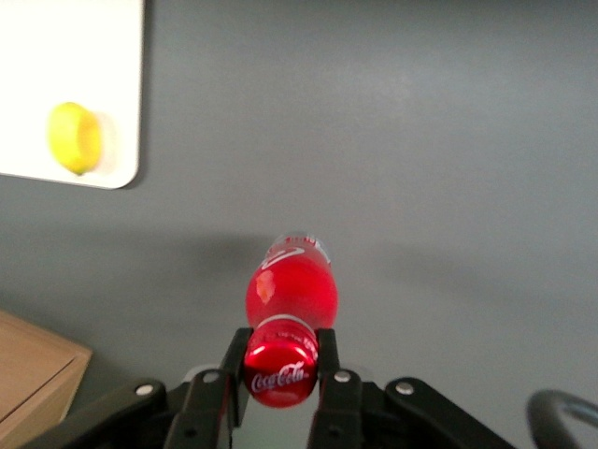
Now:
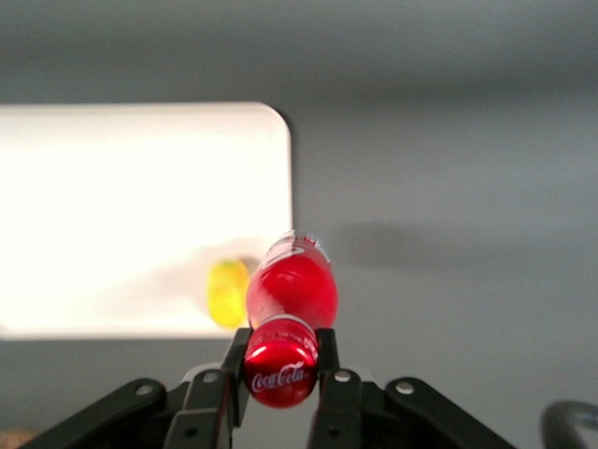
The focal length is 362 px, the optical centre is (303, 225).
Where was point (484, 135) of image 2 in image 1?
[329, 22]
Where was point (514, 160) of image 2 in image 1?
[355, 51]
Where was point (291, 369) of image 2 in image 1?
moved
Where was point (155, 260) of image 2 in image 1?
[14, 99]
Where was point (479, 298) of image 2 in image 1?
[315, 185]
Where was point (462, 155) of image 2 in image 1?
[306, 39]
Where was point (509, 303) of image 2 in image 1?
[343, 194]
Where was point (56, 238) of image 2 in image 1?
out of view
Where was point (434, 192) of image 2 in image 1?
[279, 71]
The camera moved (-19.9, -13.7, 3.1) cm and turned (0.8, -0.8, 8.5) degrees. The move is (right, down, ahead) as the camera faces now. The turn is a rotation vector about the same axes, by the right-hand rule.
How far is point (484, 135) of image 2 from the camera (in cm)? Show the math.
In image 1: (329, 22)
Lens distortion: small
Corrected for the turn = (329, 22) rotated by (-0.8, 0.8, -8.5) degrees = (304, 27)
Disparity in x = 304 - 484 = -180 px
Pixels from centre = 304 - 303 = 1 px
Depth = (focal length × move right - pixels from centre × move ahead) / disparity = (362 × (-19.9) - 1 × 3.1) / (-180) = (-7203.8 - 3.1) / (-180) = -7206.9 / (-180) = 40.0 cm
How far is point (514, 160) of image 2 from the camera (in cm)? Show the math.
In image 1: (355, 51)
Lens distortion: small
Corrected for the turn = (355, 51) rotated by (-0.8, 0.8, -8.5) degrees = (334, 51)
Disparity in x = 334 - 514 = -180 px
Pixels from centre = 334 - 303 = 31 px
Depth = (focal length × move right - pixels from centre × move ahead) / disparity = (362 × (-19.9) - 31 × 3.1) / (-180) = (-7203.8 - 96.1) / (-180) = -7299.9 / (-180) = 40.6 cm
